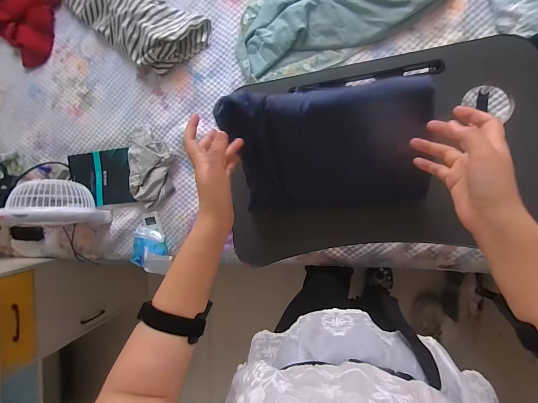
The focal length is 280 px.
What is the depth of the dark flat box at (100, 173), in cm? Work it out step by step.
Opposite edges: (73, 178), (129, 171)
Real size: about 20.3 cm
Size in the image = sqrt((129 - 73)^2 + (178 - 171)^2) = 56 px
Distance from the camera = focal length * real size / size in the image = 280 * 20.3 / 56 = 101.5 cm
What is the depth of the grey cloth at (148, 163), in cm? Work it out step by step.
Opposite edges: (147, 127), (148, 208)
Real size: about 27.3 cm
Size in the image = sqrt((148 - 147)^2 + (208 - 127)^2) = 81 px
Distance from the camera = focal length * real size / size in the image = 280 * 27.3 / 81 = 94.4 cm
